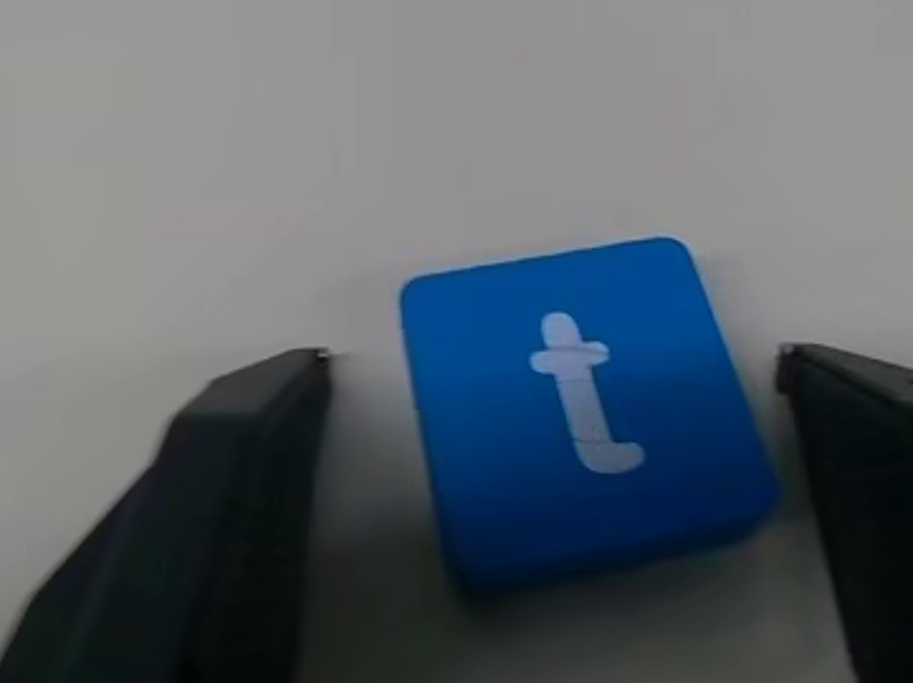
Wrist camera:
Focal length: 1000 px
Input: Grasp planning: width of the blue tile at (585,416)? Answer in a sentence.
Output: The real width of the blue tile at (585,416) is roughly 1.2 inches.
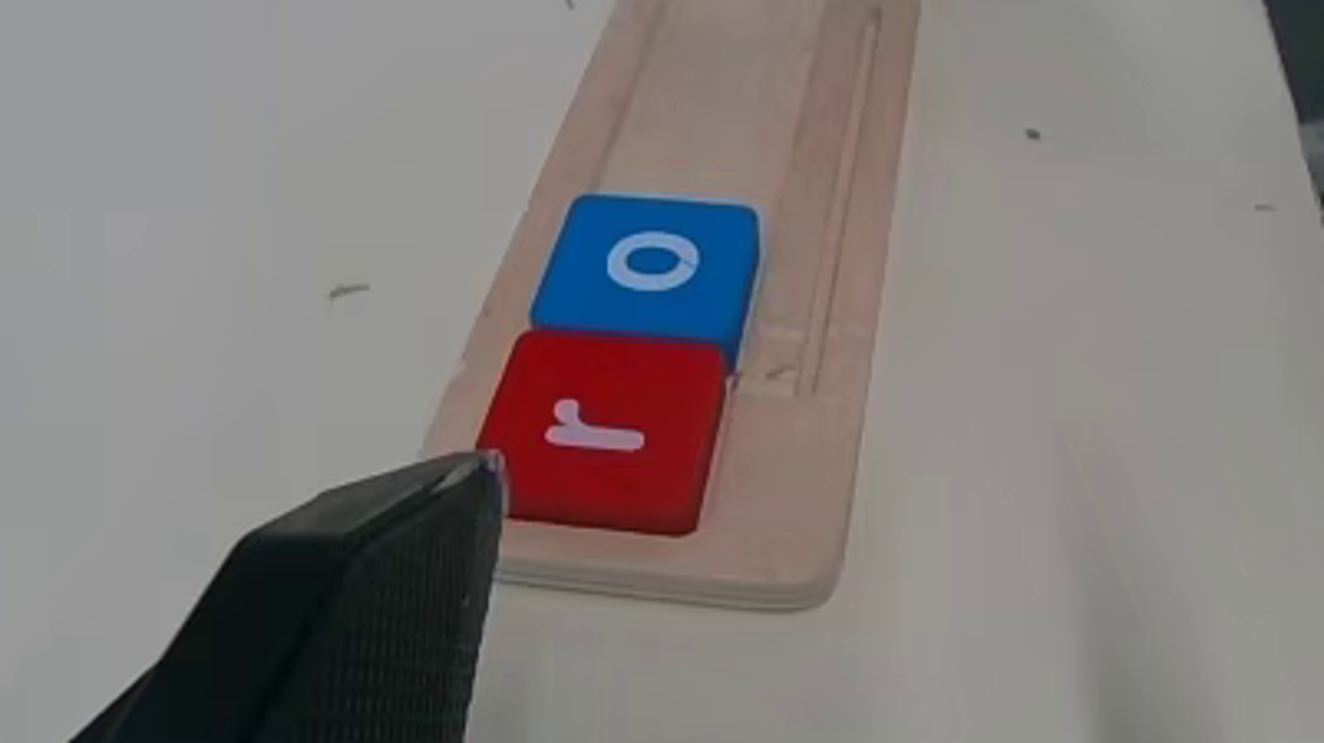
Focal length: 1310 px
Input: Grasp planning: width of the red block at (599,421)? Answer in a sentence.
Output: The real width of the red block at (599,421) is roughly 1.3 inches.
